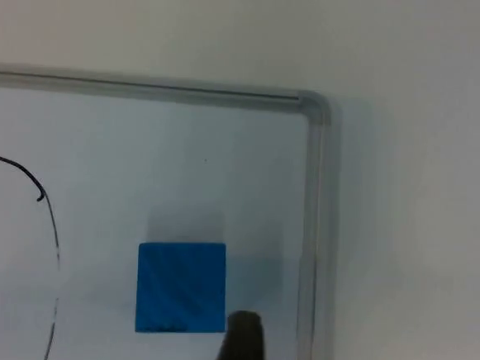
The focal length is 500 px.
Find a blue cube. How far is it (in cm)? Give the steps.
Location: (181, 286)
Edge pixels: (180, 332), (181, 242)
Size in pixels = √((181 - 180)² + (332 - 242)²) = 90 px
Physical size ≈ 4.9 cm
Depth = focal length · physical size / size in pixels = 500 · 4.9 / 90 = 27.2 cm
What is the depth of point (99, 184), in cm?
34.3
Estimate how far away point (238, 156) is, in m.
0.35
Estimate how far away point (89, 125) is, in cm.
35.3
